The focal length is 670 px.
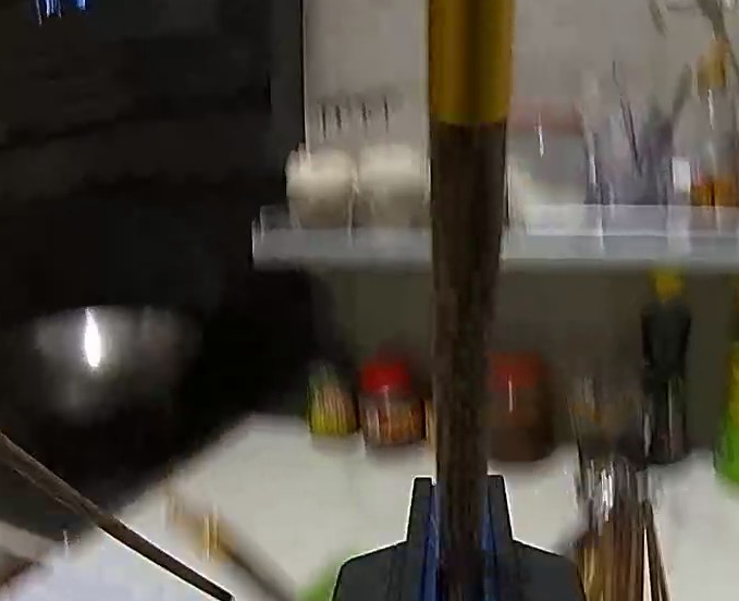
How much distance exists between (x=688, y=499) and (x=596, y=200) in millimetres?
351

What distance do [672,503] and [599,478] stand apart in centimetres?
8.9

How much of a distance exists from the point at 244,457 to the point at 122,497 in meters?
0.19

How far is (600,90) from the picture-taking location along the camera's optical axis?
2.054 ft

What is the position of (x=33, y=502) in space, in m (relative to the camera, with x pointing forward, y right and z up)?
(0.748, -0.434, -0.245)

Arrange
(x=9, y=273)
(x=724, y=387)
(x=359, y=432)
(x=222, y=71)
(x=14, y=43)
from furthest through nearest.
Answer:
(x=9, y=273) → (x=14, y=43) → (x=359, y=432) → (x=222, y=71) → (x=724, y=387)

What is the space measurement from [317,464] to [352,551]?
0.21 metres

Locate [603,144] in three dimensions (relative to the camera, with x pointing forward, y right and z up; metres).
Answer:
(0.670, 0.245, 0.169)

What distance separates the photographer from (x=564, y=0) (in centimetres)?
73.0

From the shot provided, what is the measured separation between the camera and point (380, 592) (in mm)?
90

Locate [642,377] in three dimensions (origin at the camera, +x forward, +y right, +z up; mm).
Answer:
(732, 317, -88)

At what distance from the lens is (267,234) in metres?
0.81

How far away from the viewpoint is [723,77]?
2.033 ft

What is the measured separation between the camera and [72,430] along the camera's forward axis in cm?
82.1

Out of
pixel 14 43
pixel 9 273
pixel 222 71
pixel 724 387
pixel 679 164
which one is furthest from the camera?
pixel 9 273

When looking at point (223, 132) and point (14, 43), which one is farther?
point (14, 43)

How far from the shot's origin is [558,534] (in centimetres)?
63.0

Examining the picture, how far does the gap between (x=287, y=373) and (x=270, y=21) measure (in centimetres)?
49.2

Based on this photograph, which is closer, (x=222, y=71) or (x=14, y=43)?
(x=222, y=71)

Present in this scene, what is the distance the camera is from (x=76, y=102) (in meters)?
0.98

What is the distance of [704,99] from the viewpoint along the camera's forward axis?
2.064 feet

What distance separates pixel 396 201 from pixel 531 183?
15.6cm

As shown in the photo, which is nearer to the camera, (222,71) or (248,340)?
(222,71)
